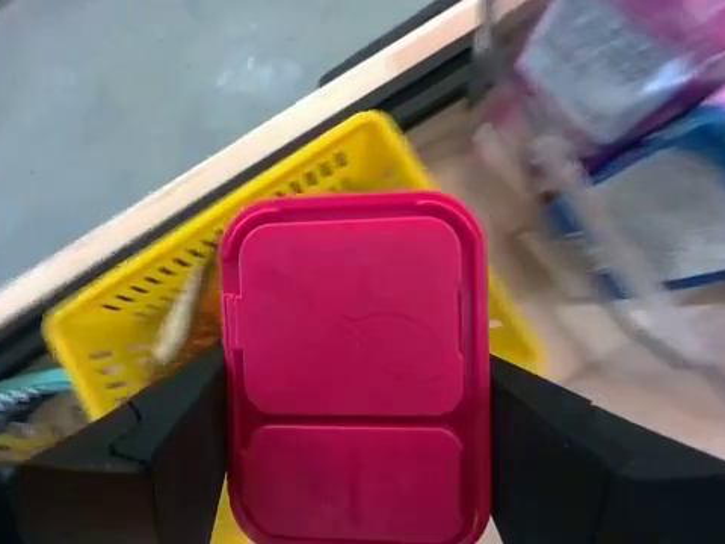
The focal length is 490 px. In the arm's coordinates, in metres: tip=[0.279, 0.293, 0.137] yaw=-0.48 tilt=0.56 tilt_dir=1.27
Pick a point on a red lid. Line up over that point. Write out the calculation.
Red lid: pixel (354, 269)
Going straight down, the gripper lands at: (345, 362)
Error right in the image ~ 0.002 m
Error up in the image ~ 0.015 m
Image right, in the arm's axes = (cos(yaw), sin(yaw)) = (cos(-0.48), sin(-0.48)) = (0.887, -0.462)
Image up, in the arm's axes = (-sin(yaw), cos(yaw)) = (0.462, 0.887)
Move = error right * image right + error up * image up = 0.002 * (0.887, -0.462) + 0.015 * (0.462, 0.887) = (0.009, 0.012) m
New position = tip + move = (0.279, 0.293) + (0.009, 0.012) = (0.288, 0.305) m
Length of the move = sqrt(0.009**2 + 0.012**2) = 0.015 m
Lined up before moving (within 0.02 m)? 0.015 < 0.02, so yes
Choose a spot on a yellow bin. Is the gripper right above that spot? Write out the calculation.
Yellow bin: pixel (358, 159)
Going straight down, the gripper lands at: (345, 362)
Error right in the image ~ 0.005 m
Error up in the image ~ 0.084 m
Image right, in the arm's axes = (cos(yaw), sin(yaw)) = (cos(-0.48), sin(-0.48)) = (0.887, -0.462)
Image up, in the arm's axes = (-sin(yaw), cos(yaw)) = (0.462, 0.887)
Move = error right * image right + error up * image up = 0.005 * (0.887, -0.462) + 0.084 * (0.462, 0.887) = (0.043, 0.072) m
New position = tip + move = (0.279, 0.293) + (0.043, 0.072) = (0.322, 0.365) m
Length of the move = sqrt(0.043**2 + 0.072**2) = 0.084 m
Lined up (within 0.02 m)? 0.084 >= 0.02, so no
